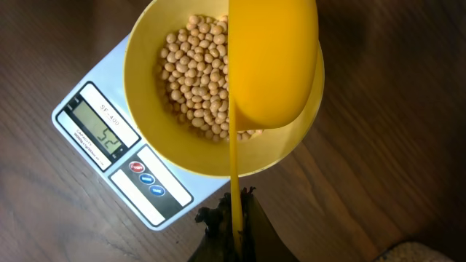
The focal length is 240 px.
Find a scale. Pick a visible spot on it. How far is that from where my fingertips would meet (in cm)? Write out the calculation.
Where the fingertips would meet: at (230, 216), depth ≈ 9.5 cm
Scale: at (159, 189), depth ≈ 21.9 cm
Forward = object depth - fingertip depth = 21.9 - 9.5 = 12.4 cm
Right of the fingertips ≈ -6.6 cm
Down from the fingertips ≈ 2.1 cm
Total distance = √(forward² + right² + down²) = √(12.4² + (-6.6)² + 2.1²) = 14.2 cm
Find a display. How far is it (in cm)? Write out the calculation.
Position in the image: (83, 112)
Opposite edges: (78, 106), (116, 148)
Size in the image = √((116 - 78)² + (148 - 106)²) = 57 px
Physical size ≈ 5.0 cm
Distance = focal length · physical size / size in the image = 240 · 5.0 / 57 = 21.1 cm
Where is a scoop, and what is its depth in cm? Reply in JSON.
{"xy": [272, 25], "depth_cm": 9.0}
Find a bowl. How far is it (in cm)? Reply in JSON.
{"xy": [198, 155], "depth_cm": 16.4}
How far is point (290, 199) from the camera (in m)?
0.237
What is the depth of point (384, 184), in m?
0.231
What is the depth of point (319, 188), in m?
0.234
